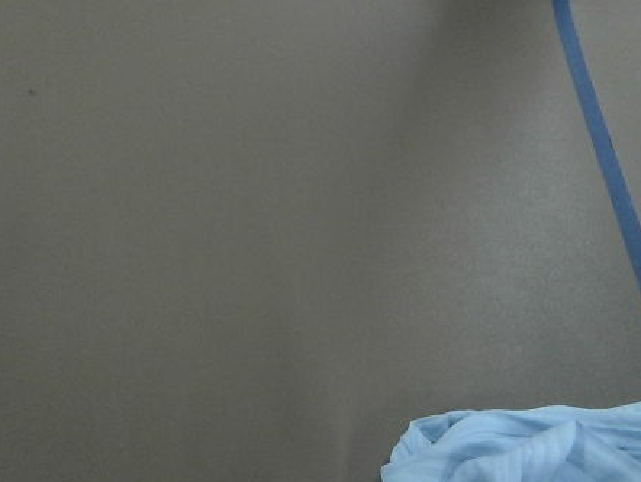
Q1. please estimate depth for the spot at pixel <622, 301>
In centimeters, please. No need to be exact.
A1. 29 cm

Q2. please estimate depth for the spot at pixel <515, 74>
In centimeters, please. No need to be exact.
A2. 35 cm

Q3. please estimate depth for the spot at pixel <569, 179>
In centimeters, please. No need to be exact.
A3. 32 cm

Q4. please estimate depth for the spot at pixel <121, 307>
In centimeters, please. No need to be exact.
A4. 28 cm

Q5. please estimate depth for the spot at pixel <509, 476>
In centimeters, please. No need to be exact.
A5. 22 cm

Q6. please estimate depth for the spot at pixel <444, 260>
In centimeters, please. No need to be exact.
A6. 30 cm

